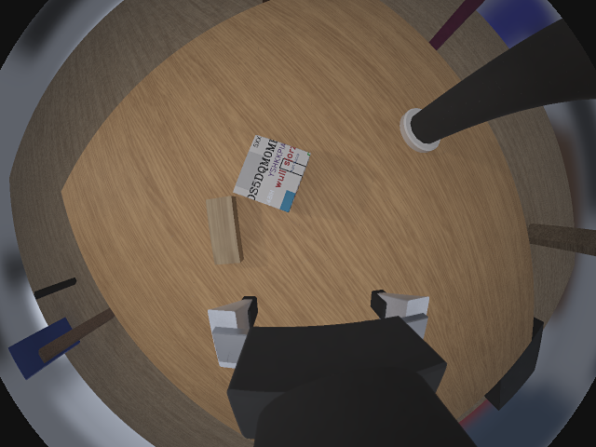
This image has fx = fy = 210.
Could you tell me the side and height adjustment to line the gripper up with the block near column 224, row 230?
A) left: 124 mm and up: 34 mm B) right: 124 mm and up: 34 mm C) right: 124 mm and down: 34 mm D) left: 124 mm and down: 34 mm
A) left: 124 mm and up: 34 mm
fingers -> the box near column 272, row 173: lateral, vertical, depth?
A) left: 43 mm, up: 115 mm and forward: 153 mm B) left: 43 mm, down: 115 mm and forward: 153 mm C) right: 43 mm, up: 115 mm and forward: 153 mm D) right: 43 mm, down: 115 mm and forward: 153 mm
A) left: 43 mm, up: 115 mm and forward: 153 mm
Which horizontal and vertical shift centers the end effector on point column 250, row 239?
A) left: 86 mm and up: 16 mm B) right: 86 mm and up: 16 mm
A) left: 86 mm and up: 16 mm
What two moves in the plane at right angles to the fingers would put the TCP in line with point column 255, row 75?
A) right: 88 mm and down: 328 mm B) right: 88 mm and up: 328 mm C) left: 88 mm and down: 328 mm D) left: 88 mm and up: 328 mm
D) left: 88 mm and up: 328 mm
